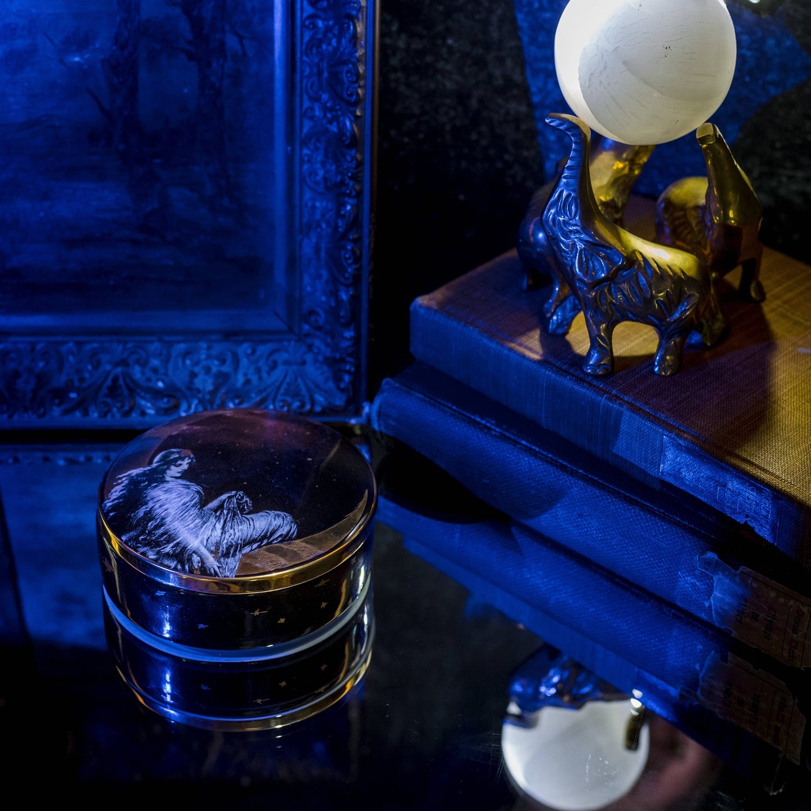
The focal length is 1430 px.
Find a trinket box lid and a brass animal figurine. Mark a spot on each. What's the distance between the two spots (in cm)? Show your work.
Trinket box lid: pixel (237, 500), depth ≈ 45.8 cm
Brass animal figurine: pixel (622, 271), depth ≈ 48.3 cm
Gap in the image plane ≈ 14.8 cm
Depth gap = 48.3 - 45.8 = 2.5 cm
Total distance = √(gap in the image plane² + depth gap²) = √(14.8² + 2.5²) = 15.0 cm
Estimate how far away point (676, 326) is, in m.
0.493
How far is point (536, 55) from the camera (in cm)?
56.6
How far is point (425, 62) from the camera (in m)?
0.559
